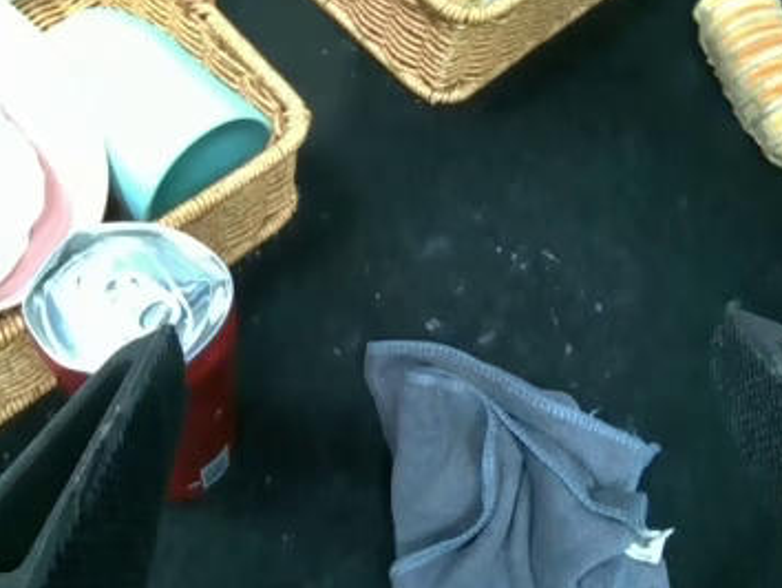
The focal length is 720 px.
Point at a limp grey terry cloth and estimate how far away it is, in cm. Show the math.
Pixel: (529, 578)
Edges: (395, 556), (648, 530)
Size in pixels = sqrt((648 - 395)**2 + (556 - 530)**2) = 254 px
Actual size ~ 11.2 cm
Depth = focal length * actual size / size in pixels = 720 * 11.2 / 254 = 31.7 cm
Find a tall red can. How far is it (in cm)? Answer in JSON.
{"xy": [131, 277], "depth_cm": 20.7}
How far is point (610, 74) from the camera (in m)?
0.480
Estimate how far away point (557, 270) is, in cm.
41.2
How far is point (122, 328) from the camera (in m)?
0.202
